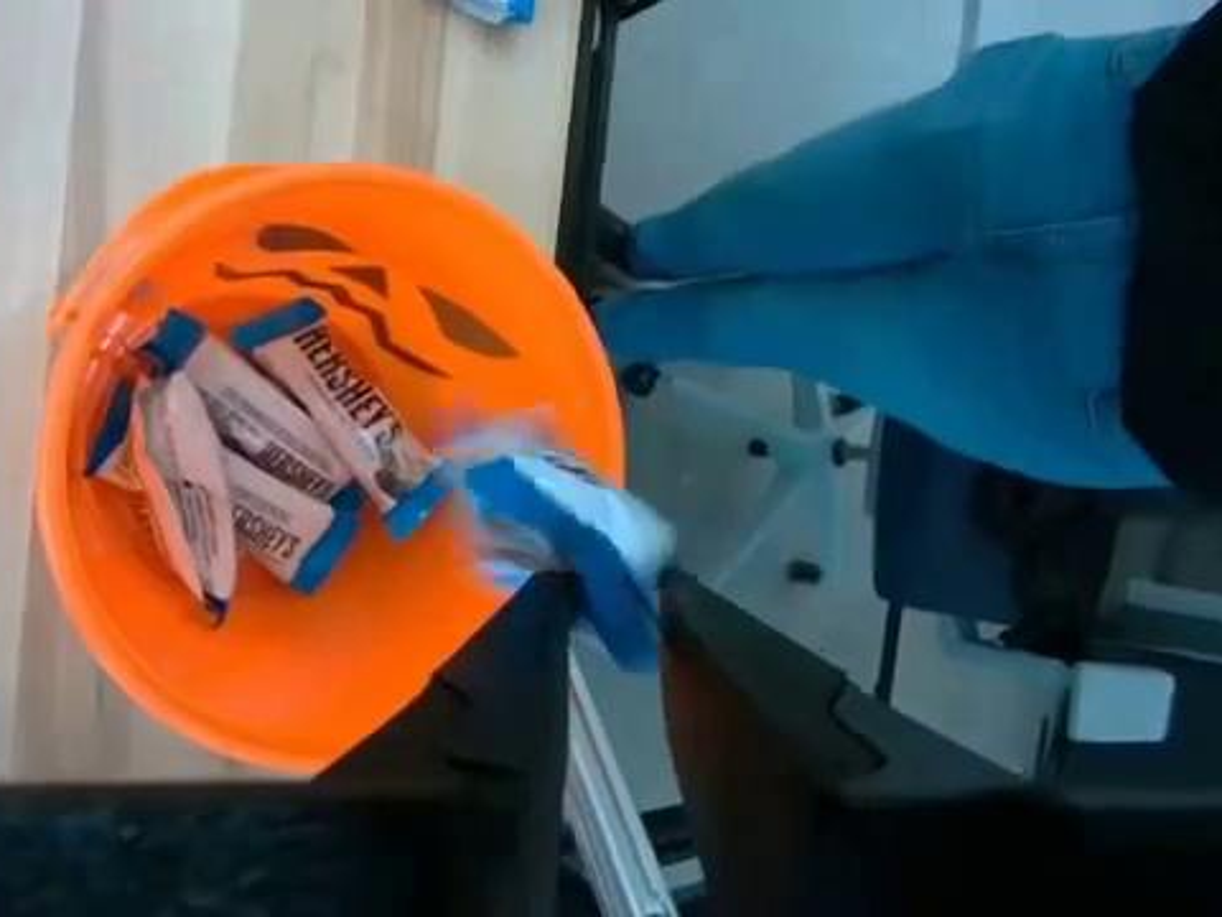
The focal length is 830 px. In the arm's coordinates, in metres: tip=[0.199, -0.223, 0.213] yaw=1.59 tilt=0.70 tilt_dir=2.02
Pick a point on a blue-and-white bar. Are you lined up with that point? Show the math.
Blue-and-white bar: pixel (561, 523)
Going straight down, the gripper lands at: (609, 607)
Error right in the image ≈ -0.003 m
Error up in the image ≈ 0.011 m
Image right, in the arm's axes = (cos(yaw), sin(yaw)) = (cos(1.59), sin(1.59)) = (-0.019, 1.000)
Image up, in the arm's axes = (-sin(yaw), cos(yaw)) = (-1.000, -0.019)
Move = error right · image right + error up · image up = -0.003 · (-0.019, 1.000) + 0.011 · (-1.000, -0.019) = (-0.011, -0.003) m
New position = tip + move = (0.199, -0.223) + (-0.011, -0.003) = (0.188, -0.226) m
Length of the move = √((-0.011)² + (-0.003)²) = 0.011 m
Lined up (within 0.02 m)? 0.011 < 0.02, so yes
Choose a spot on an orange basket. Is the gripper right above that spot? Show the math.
Orange basket: pixel (179, 668)
Going straight down, the gripper lands at: (609, 607)
Error right in the image ≈ -0.028 m
Error up in the image ≈ -0.033 m
Image right, in the arm's axes = (cos(yaw), sin(yaw)) = (cos(1.59), sin(1.59)) = (-0.019, 1.000)
Image up, in the arm's axes = (-sin(yaw), cos(yaw)) = (-1.000, -0.019)
Move = error right · image right + error up · image up = -0.028 · (-0.019, 1.000) + (-0.033) · (-1.000, -0.019) = (0.034, -0.027) m
New position = tip + move = (0.199, -0.223) + (0.034, -0.027) = (0.233, -0.250) m
Length of the move = √(0.034² + (-0.027)²) = 0.043 m
Lined up (within 0.02 m)? 0.043 ≥ 0.02, so no
